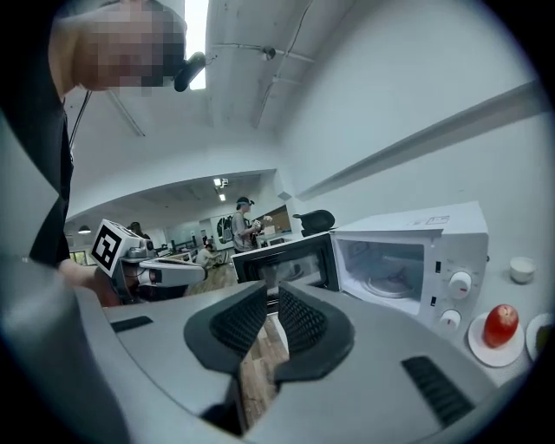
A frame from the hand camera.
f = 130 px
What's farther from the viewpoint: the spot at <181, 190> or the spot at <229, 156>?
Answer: I think the spot at <181, 190>.
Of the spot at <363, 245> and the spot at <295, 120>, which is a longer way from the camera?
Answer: Farther: the spot at <295, 120>
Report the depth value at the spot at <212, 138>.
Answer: 2.29 m.
